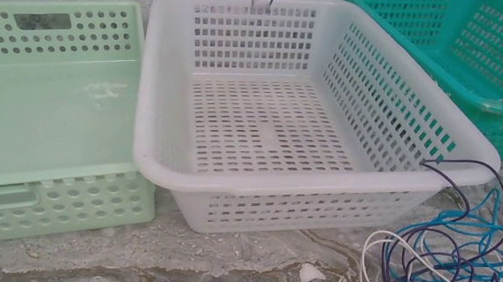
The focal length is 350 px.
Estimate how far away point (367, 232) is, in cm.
32.9
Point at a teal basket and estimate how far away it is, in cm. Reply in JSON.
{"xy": [450, 26], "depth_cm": 58.7}
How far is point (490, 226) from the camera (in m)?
0.334
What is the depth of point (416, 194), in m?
0.260
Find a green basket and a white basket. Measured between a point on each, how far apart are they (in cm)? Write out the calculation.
Green basket: pixel (39, 77), depth ≈ 46.4 cm
White basket: pixel (287, 117), depth ≈ 43.7 cm
Difference in the image plane ≈ 33.4 cm
Depth difference = 46.4 − 43.7 = 2.7 cm
Distance = √(difference in the image plane² + depth difference²) = √(33.4² + 2.7²) = 33.5 cm
